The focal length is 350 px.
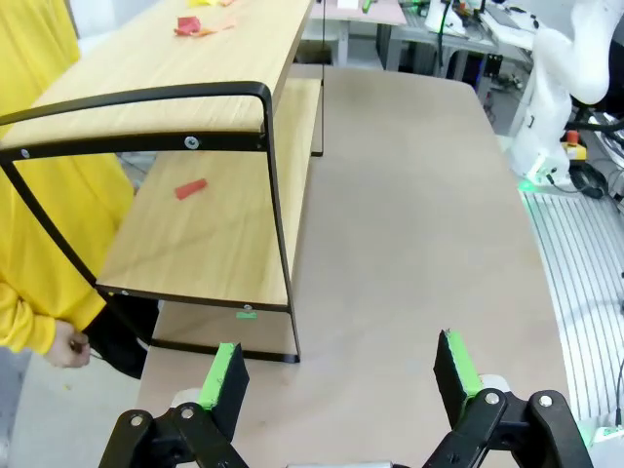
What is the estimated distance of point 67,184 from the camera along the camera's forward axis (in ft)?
1.50

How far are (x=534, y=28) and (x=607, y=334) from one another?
6.983 ft

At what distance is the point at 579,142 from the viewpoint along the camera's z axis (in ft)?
2.79

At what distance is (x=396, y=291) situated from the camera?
1.606ft

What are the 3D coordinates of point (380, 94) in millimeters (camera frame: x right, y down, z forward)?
(166, -355, 803)

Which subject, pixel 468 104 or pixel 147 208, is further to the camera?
pixel 468 104

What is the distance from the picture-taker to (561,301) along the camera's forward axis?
0.62m

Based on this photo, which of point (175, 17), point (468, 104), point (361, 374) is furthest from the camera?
point (468, 104)

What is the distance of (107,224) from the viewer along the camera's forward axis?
572 mm

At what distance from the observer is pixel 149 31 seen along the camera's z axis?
25.3 centimetres

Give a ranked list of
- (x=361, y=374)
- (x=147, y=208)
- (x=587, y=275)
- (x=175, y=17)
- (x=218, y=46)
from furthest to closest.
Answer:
1. (x=587, y=275)
2. (x=361, y=374)
3. (x=147, y=208)
4. (x=175, y=17)
5. (x=218, y=46)

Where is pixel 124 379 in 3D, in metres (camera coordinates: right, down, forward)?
(-0.745, 0.555, 1.183)

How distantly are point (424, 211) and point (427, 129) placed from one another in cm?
24.8

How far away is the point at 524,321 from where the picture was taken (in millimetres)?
454

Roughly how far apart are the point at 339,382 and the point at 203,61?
375 mm

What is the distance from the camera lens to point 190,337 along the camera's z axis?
444mm

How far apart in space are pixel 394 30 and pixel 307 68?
100.7 cm

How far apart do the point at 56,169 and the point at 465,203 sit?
68.4 centimetres

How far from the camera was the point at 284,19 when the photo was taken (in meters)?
0.25

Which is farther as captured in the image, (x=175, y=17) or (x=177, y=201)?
(x=177, y=201)

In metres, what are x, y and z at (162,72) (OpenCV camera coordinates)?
(-0.095, -0.106, 0.193)

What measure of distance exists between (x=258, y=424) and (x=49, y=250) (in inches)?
16.20

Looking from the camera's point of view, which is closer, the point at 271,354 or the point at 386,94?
the point at 271,354
